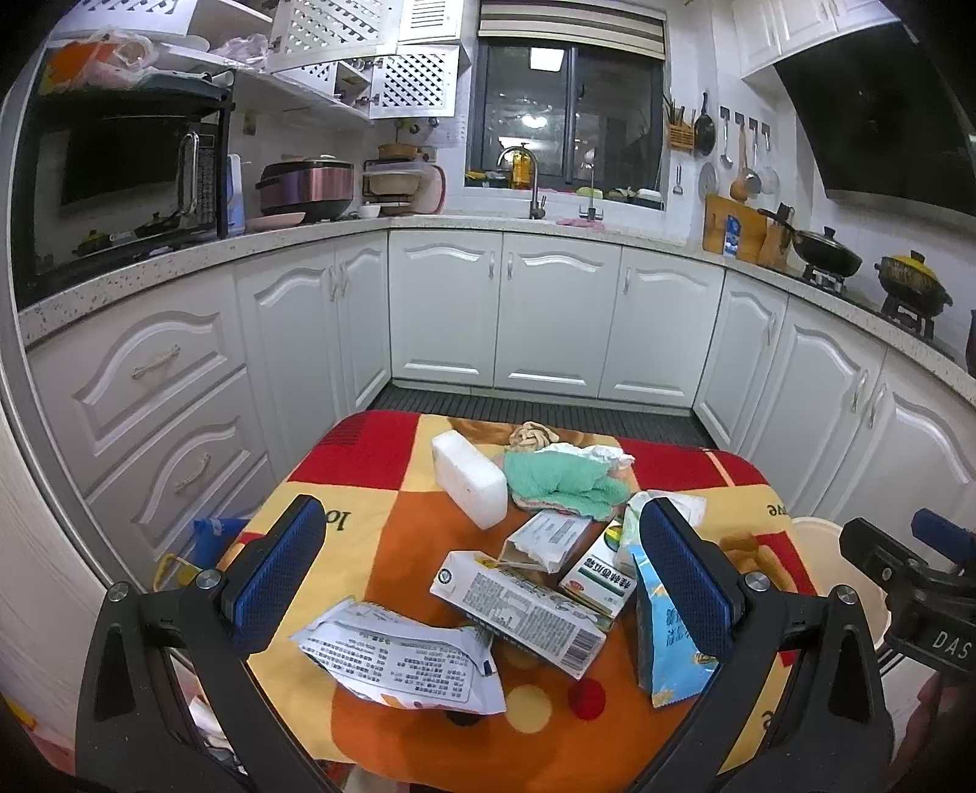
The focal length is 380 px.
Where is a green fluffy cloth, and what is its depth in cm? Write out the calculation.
Pixel: (574, 483)
Endpoints: (558, 505), (572, 455)
Apparent size = √((572 - 558)² + (505 - 455)²) = 52 px
Physical size ≈ 4.6 cm
Depth = focal length × physical size / apparent size = 380 × 4.6 / 52 = 33.6 cm
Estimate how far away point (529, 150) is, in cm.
169.6
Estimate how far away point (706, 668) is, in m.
0.171
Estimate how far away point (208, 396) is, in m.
0.560
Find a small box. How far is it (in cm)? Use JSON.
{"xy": [595, 582], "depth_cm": 24.7}
